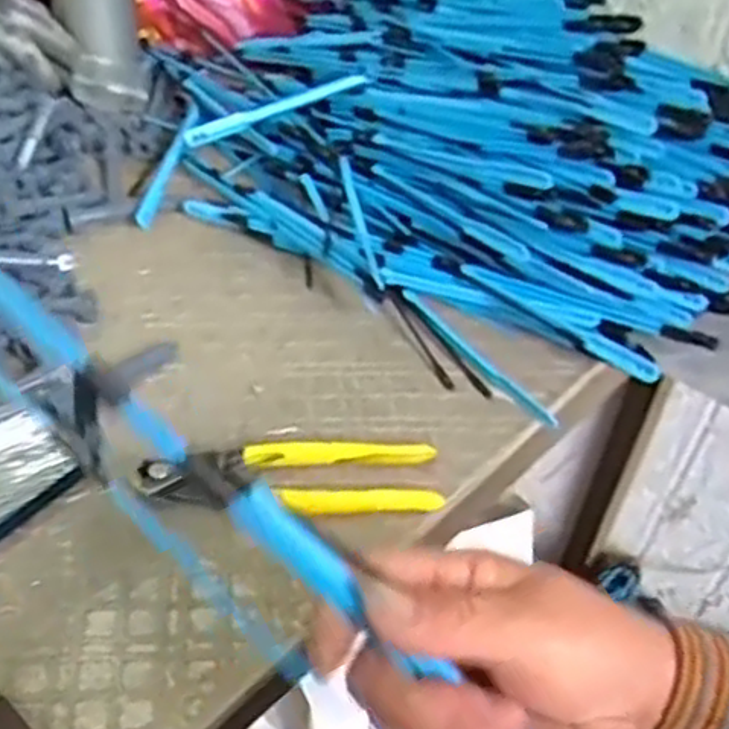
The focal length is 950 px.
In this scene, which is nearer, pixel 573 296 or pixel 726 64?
pixel 573 296

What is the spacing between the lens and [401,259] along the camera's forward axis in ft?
2.147

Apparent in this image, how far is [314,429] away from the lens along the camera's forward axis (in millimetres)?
562

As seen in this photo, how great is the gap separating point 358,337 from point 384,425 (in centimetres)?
8.3

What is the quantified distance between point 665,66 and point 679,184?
11.5 centimetres

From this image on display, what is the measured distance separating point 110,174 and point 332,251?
222 millimetres

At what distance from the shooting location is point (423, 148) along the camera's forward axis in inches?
25.73

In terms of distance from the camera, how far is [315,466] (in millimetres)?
521

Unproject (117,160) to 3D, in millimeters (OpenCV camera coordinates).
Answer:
(-194, -157, 753)

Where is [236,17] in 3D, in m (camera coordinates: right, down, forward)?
(-0.112, -0.292, 0.845)

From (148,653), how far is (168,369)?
0.205 metres

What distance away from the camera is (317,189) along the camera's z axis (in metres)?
0.686

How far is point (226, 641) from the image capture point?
0.445 m

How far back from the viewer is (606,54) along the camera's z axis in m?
0.644

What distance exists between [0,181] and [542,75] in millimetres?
377

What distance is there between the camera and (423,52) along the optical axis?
0.716m

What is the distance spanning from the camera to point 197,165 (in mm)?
736

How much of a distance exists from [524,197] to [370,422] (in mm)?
169

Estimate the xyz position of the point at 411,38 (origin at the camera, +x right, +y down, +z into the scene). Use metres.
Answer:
(0.032, -0.233, 0.727)
